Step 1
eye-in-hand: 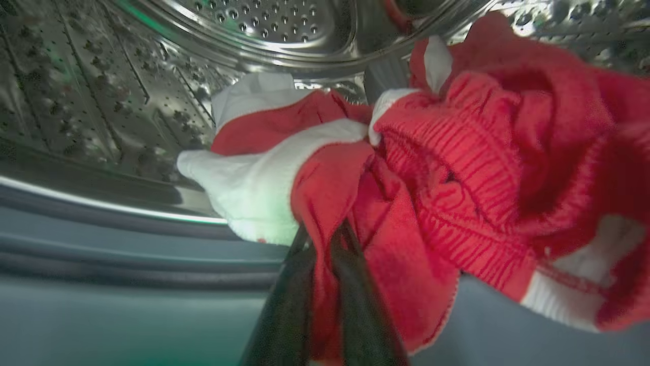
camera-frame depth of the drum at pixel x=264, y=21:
12 inches.
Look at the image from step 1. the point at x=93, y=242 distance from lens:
4 inches.
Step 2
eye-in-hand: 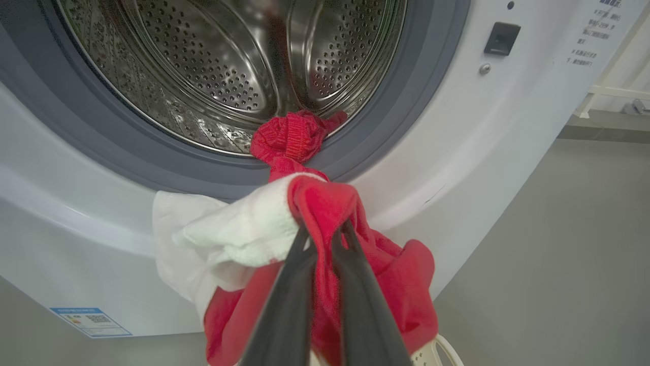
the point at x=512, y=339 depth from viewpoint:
19 inches.
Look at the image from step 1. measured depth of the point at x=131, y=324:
4 inches.
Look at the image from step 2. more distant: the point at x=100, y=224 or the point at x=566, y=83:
The point at x=100, y=224.
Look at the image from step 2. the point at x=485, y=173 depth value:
10 inches.
